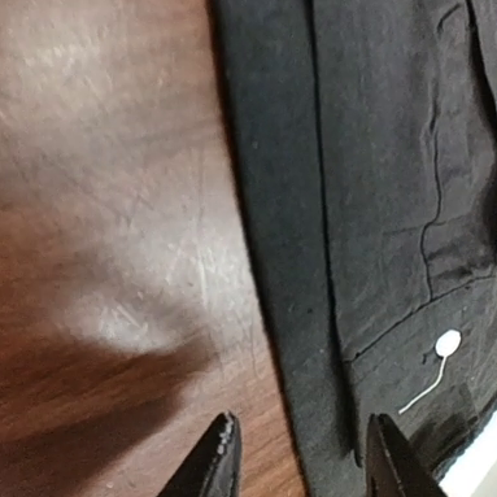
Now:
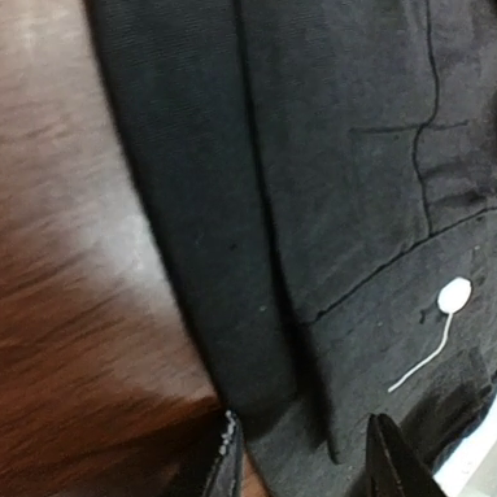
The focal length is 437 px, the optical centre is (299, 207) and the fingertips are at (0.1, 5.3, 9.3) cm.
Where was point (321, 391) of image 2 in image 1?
[353, 410]
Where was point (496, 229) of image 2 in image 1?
[480, 293]
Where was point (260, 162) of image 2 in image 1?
[328, 259]
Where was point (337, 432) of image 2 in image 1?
[361, 442]
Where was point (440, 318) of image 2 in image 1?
[437, 360]
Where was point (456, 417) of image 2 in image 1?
[449, 439]
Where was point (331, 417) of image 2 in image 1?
[358, 429]
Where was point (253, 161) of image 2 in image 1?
[325, 258]
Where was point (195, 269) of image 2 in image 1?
[286, 326]
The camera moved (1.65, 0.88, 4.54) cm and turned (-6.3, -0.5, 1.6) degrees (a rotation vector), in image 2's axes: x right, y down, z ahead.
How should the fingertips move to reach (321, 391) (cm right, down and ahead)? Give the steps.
In image 1: (353, 410)
Lens distortion: too large to triangulate
Estimated depth ≈ 10.2 cm
Right of the camera ≈ 0.5 cm
Down from the camera ≈ 4.6 cm
From the fingertips = (right, down, depth) - fingertips = (0.5, 4.6, 10.2) - (0.1, 5.3, 9.3) = (0.4, -0.7, 0.9) cm
Between the fingers? maybe
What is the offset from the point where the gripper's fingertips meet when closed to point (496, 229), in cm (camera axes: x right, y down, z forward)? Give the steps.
In image 1: (480, 293)
Lens distortion: too large to triangulate
Estimated depth ≈ 15.2 cm
Right of the camera ≈ 7.4 cm
Down from the camera ≈ 0.8 cm
From the fingertips = (right, down, depth) - fingertips = (7.4, 0.8, 15.2) - (0.1, 5.3, 9.3) = (7.3, -4.5, 5.9) cm
Between the fingers? no
